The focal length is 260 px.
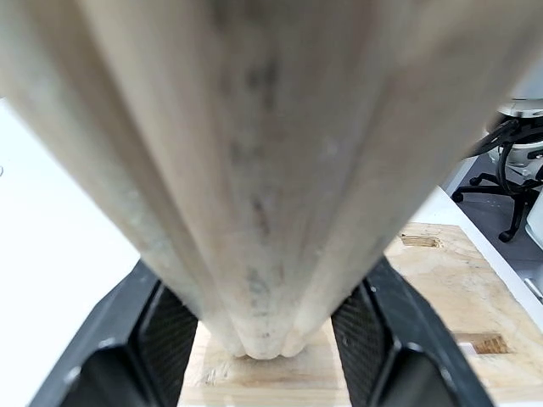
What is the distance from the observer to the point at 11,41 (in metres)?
0.09

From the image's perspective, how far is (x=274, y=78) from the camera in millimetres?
95

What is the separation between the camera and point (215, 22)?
8.7cm
